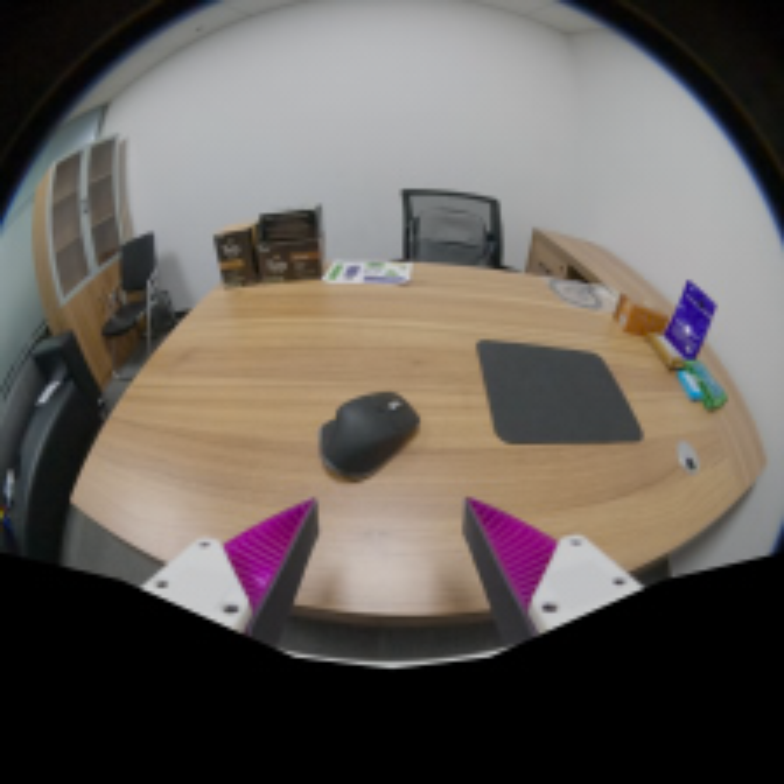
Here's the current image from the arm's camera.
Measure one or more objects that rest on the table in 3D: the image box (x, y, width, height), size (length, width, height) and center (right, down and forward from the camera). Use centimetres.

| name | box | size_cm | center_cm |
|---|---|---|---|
| black computer mouse | [322, 392, 98, 88] | [10.7, 6.5, 5.0] | [-2.3, 4.4, 31.5] |

